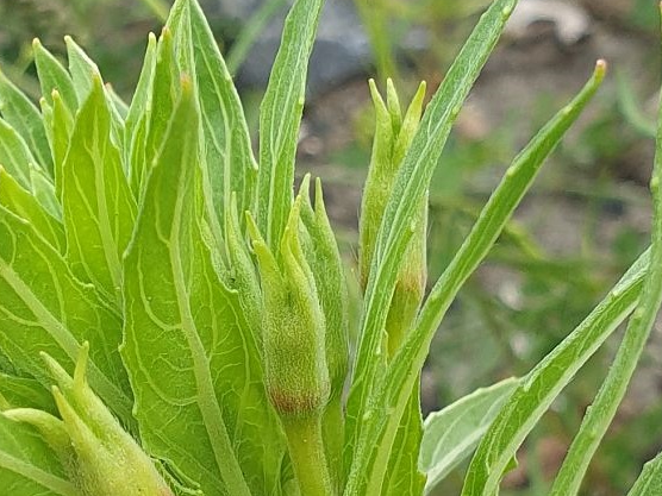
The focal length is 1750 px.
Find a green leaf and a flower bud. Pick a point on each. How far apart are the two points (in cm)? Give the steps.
Green leaf: at (594, 425), depth ≈ 17.6 cm
Flower bud: at (378, 196), depth ≈ 20.0 cm
Difference across the image ≈ 3.5 cm
Depth difference = 20.0 − 17.6 = 2.4 cm
Straight-line distance = √(difference across the image² + depth difference²) = √(3.5² + 2.4²) = 4.2 cm
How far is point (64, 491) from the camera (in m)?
0.176
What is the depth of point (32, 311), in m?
0.183
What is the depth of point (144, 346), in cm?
17.7
